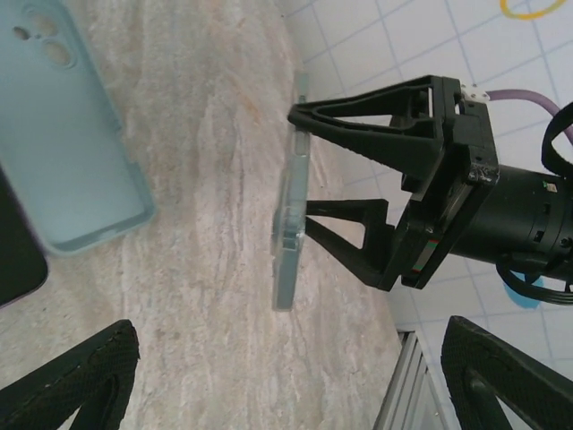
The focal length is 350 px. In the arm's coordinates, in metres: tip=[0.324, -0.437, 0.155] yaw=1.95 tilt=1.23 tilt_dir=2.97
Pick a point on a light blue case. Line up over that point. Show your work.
Light blue case: pixel (82, 194)
Where the gripper would land: (47, 359)
Error right in the picture ≈ -0.005 m (measured in the arm's xy plane; from this camera angle, the point appears right of the landing spot)
Error up in the picture ≈ 0.089 m
Picture right, in the arm's axes = (cos(yaw), sin(yaw)) = (cos(1.95), sin(1.95)) = (-0.370, 0.929)
Picture up, in the arm's axes = (-sin(yaw), cos(yaw)) = (-0.929, -0.370)
Move = error right × picture right + error up × picture up = -0.005 × (-0.370, 0.929) + 0.089 × (-0.929, -0.370) = (-0.081, -0.038) m
Goal = tip + move = (0.324, -0.437) + (-0.081, -0.038) = (0.243, -0.475) m
Length of the move = √((-0.081)² + (-0.038)²) = 0.089 m
Lined up already (within 0.02 m)? 0.089 ≥ 0.02, so no
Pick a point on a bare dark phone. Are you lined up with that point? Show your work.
Bare dark phone: pixel (22, 262)
Where the gripper would land: (47, 359)
Error right in the picture ≈ -0.025 m
Error up in the picture ≈ 0.041 m
Picture right, in the arm's axes = (cos(yaw), sin(yaw)) = (cos(1.95), sin(1.95)) = (-0.370, 0.929)
Picture up, in the arm's axes = (-sin(yaw), cos(yaw)) = (-0.929, -0.370)
Move = error right × picture right + error up × picture up = -0.025 × (-0.370, 0.929) + 0.041 × (-0.929, -0.370) = (-0.029, -0.038) m
Goal = tip + move = (0.324, -0.437) + (-0.029, -0.038) = (0.295, -0.475) m
Length of the move = √((-0.029)² + (-0.038)²) = 0.048 m
Lined up (within 0.02 m)? 0.048 ≥ 0.02, so no
